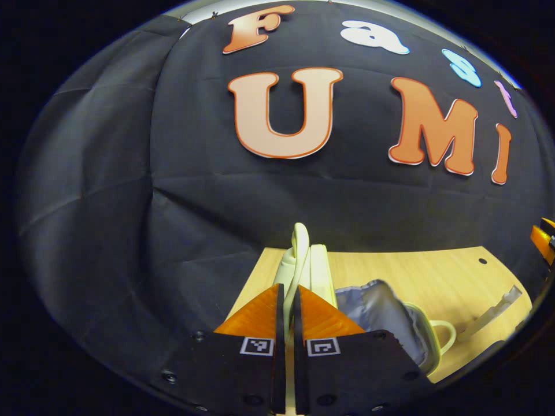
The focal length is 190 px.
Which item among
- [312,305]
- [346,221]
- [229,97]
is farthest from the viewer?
[346,221]

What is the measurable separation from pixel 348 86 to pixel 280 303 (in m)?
0.580

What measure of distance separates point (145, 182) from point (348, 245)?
0.826m

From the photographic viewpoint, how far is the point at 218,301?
0.692 m

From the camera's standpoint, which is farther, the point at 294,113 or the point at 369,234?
the point at 369,234

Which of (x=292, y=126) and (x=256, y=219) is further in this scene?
(x=256, y=219)

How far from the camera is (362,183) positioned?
1.749ft

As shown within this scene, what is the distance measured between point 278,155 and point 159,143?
444 millimetres

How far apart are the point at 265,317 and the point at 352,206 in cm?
55.8

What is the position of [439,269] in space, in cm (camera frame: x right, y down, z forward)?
(61.5, 26.5, 46.3)

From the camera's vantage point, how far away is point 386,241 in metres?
0.624

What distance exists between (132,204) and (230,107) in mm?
499

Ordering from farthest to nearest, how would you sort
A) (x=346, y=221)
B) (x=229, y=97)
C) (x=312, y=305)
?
(x=346, y=221) → (x=229, y=97) → (x=312, y=305)

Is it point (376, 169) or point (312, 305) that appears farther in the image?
point (376, 169)

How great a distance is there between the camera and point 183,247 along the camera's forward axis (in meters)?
0.656

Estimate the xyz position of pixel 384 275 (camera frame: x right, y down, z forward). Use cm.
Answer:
(35.6, 25.7, 50.8)

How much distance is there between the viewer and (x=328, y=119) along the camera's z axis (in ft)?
1.487

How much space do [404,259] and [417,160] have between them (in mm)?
428

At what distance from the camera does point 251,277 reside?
54.9 cm

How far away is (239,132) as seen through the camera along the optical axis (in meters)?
0.507

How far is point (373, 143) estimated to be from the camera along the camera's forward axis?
463 millimetres

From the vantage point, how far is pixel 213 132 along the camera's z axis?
1.689 ft

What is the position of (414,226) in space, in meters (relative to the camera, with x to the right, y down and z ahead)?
(0.528, 0.078, 0.571)
